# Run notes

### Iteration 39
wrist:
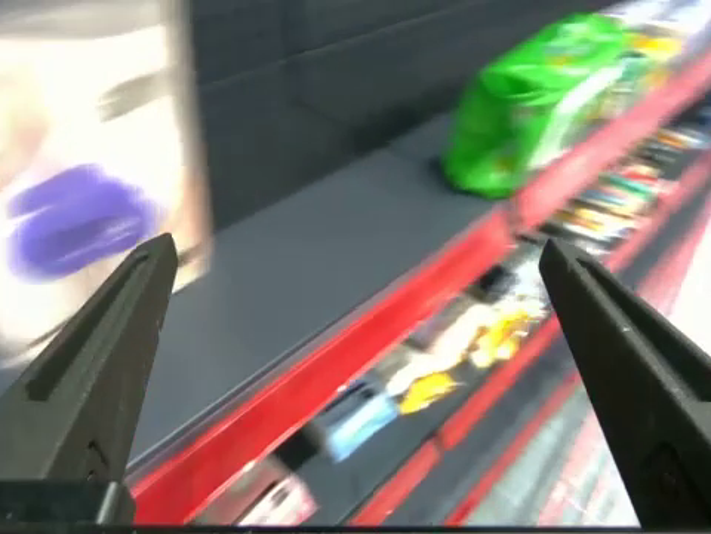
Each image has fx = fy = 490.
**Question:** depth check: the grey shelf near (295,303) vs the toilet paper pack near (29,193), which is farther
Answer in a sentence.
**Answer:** Depth comparison of the grey shelf near (295,303) and the toilet paper pack near (29,193): the farther is the grey shelf.

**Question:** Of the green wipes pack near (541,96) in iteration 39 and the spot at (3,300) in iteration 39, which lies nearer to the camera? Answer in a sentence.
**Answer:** Comparing how far the green wipes pack near (541,96) in iteration 39 and the spot at (3,300) in iteration 39 are from the camera, the nearer is the spot at (3,300) in iteration 39.


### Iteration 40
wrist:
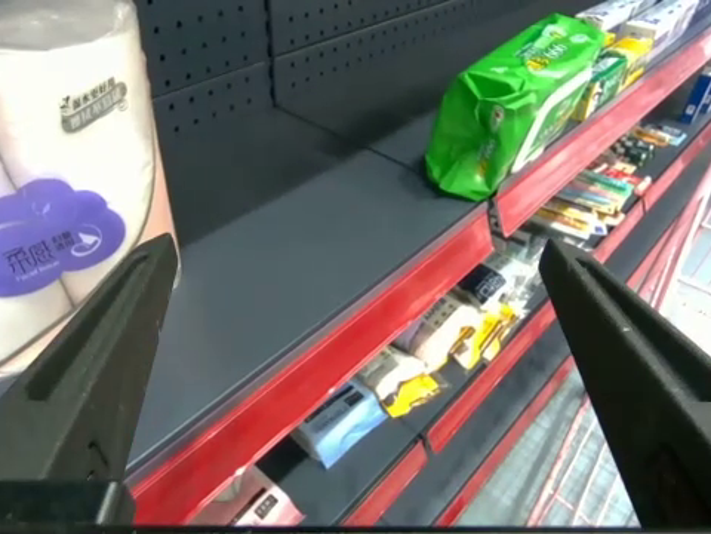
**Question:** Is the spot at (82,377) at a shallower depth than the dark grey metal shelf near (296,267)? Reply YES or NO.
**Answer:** YES

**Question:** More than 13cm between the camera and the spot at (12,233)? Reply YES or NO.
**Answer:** YES

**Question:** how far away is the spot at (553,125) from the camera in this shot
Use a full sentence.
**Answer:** The camera's distance to the spot at (553,125) comes out to 44.4cm.

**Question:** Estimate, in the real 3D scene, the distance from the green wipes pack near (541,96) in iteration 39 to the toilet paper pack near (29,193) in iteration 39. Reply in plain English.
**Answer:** Straight-line distance, the green wipes pack near (541,96) in iteration 39 to the toilet paper pack near (29,193) in iteration 39: 35.1cm.

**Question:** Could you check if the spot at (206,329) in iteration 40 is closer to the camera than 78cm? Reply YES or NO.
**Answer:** YES


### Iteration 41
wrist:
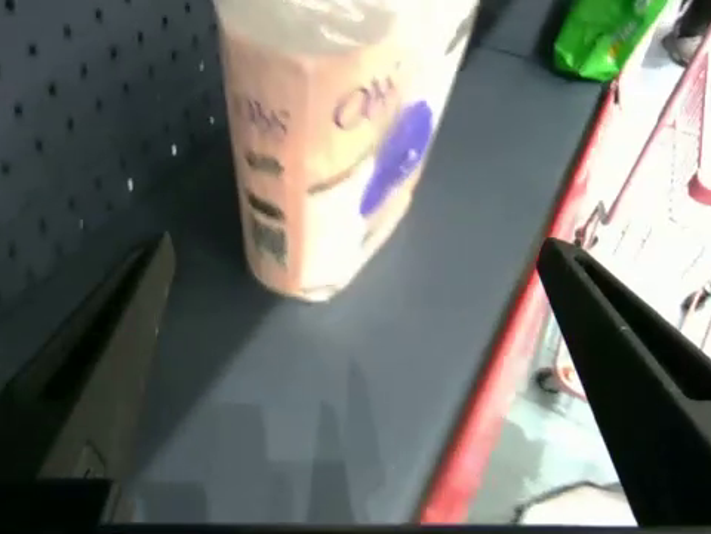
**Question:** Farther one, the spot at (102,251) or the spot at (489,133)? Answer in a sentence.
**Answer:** In this photo, of the spot at (102,251) and the spot at (489,133), the more distant one is the spot at (489,133).

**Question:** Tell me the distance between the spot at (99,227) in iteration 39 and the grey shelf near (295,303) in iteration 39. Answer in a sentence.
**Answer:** The 3D distance between the spot at (99,227) in iteration 39 and the grey shelf near (295,303) in iteration 39 comes to 13.5cm.

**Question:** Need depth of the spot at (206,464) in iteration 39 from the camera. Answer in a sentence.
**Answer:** Measured from the camera, the spot at (206,464) in iteration 39 is 28.0cm away.


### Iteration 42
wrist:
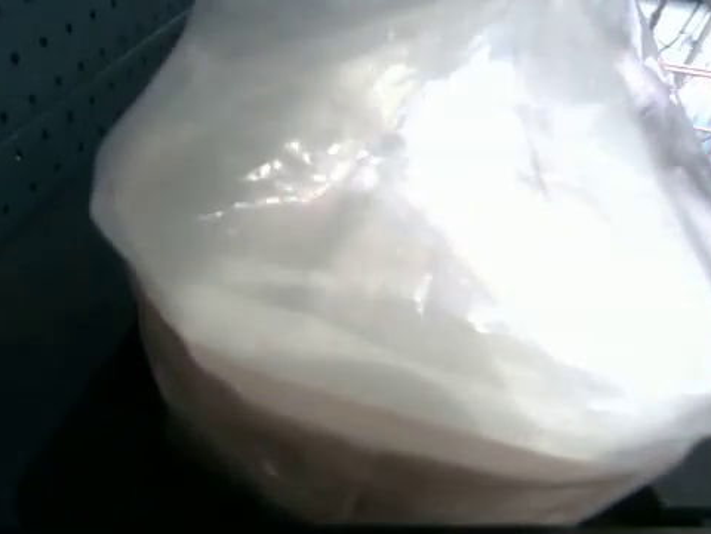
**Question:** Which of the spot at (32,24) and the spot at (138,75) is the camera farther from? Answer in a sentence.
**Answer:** Of the spot at (32,24) and the spot at (138,75), the one farther from the camera is the spot at (138,75).

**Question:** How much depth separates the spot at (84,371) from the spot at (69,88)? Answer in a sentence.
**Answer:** The camera's distance to the spot at (69,88) is greater than its distance to the spot at (84,371) by 8.3cm.

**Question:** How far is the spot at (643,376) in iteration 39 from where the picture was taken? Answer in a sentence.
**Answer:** The distance from the camera to the spot at (643,376) in iteration 39 is 9.4cm.

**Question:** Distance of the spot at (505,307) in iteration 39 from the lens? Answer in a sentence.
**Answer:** The depth at the spot at (505,307) in iteration 39 is 82.0cm.

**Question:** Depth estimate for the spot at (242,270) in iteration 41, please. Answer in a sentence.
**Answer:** From the lens, the spot at (242,270) in iteration 41 is about 35.7cm away.

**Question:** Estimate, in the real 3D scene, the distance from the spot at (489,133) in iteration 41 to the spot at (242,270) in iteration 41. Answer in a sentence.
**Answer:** In the real scene, the spot at (489,133) in iteration 41 and the spot at (242,270) in iteration 41 are separated by 24.7cm, point to point.

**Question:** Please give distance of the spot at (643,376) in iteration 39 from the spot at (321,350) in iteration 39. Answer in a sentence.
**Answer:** The segment joining the spot at (643,376) in iteration 39 and the spot at (321,350) in iteration 39 has a length of 24.5cm.

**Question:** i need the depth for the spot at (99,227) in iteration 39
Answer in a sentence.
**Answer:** From where the picture was taken, the spot at (99,227) in iteration 39 is about 27.8cm away.

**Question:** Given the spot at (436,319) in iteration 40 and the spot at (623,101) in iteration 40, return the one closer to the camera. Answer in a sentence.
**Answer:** For the spot at (436,319) in iteration 40 versus the spot at (623,101) in iteration 40, closer to the camera is the spot at (623,101) in iteration 40.

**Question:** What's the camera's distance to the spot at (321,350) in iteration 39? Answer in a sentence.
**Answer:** The spot at (321,350) in iteration 39 appears at a camera distance of 32.4cm.

